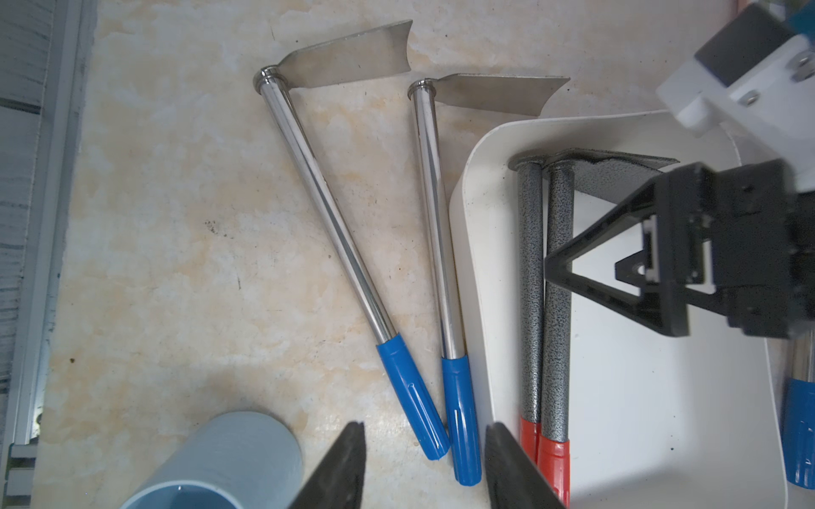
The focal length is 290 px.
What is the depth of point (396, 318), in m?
0.28
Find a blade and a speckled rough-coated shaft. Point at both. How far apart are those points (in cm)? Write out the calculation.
Blade: at (366, 55), depth ≈ 25.0 cm
Speckled rough-coated shaft: at (530, 179), depth ≈ 25.5 cm
Offset in the image plane ≈ 17.8 cm
Depth offset = 25.5 − 25.0 = 0.5 cm
Distance = √(offset in the image plane² + depth offset²) = √(17.8² + 0.5²) = 17.8 cm
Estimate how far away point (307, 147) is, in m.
0.24
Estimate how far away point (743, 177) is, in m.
0.11
